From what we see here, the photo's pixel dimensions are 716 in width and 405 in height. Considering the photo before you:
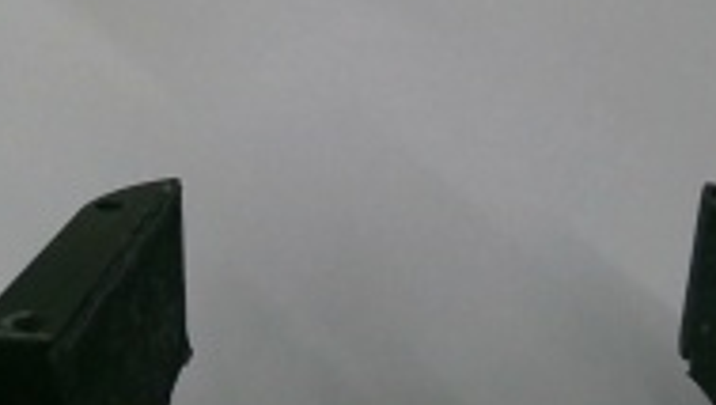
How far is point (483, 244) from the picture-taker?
0.147 m

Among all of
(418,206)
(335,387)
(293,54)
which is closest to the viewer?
(335,387)

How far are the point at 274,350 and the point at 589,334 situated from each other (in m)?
0.052

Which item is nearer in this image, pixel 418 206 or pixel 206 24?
pixel 418 206

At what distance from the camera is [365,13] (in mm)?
180

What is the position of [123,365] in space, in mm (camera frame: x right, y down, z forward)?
(-22, 15, 79)

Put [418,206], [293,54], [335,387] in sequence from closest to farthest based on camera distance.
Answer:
[335,387], [418,206], [293,54]

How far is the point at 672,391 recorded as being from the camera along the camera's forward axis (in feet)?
0.433

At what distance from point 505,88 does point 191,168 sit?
0.214ft

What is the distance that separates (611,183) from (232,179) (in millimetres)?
71

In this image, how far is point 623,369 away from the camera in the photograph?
0.134 meters

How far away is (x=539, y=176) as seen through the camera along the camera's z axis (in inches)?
6.15

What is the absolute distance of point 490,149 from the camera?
15.9 centimetres

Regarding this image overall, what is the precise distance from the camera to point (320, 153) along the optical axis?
0.158m

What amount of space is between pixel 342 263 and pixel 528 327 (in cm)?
3.3

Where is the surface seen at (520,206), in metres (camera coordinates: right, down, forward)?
(0.030, 0.001, 0.152)

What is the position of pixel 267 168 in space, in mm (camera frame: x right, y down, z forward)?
(-17, -7, 155)

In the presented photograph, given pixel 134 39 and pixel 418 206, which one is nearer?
pixel 418 206

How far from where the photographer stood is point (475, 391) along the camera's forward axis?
0.131 m

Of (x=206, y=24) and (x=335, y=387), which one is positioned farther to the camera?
(x=206, y=24)

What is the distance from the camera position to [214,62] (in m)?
0.171

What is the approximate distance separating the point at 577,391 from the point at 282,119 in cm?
7.5

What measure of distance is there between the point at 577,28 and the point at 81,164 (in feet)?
0.354
